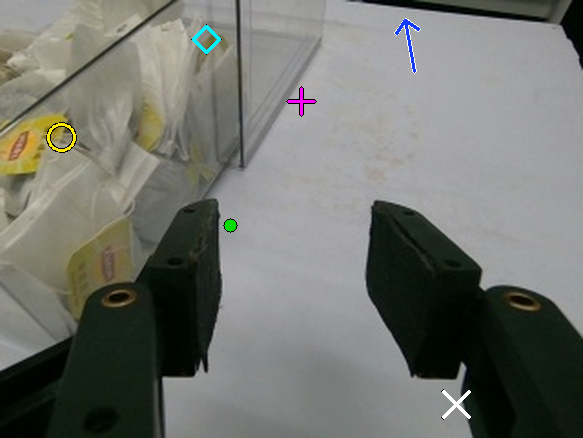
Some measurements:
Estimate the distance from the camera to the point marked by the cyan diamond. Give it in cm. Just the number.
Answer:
17
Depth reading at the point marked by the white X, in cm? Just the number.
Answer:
15
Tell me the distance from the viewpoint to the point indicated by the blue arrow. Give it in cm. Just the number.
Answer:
39
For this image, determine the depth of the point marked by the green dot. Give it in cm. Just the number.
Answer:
20
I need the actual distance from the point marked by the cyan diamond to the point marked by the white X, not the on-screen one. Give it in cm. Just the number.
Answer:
18
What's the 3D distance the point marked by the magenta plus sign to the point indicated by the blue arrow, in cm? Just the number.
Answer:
19
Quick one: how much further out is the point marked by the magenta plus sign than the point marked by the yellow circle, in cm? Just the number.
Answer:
14
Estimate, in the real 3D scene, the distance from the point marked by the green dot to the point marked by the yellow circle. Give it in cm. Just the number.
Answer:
9
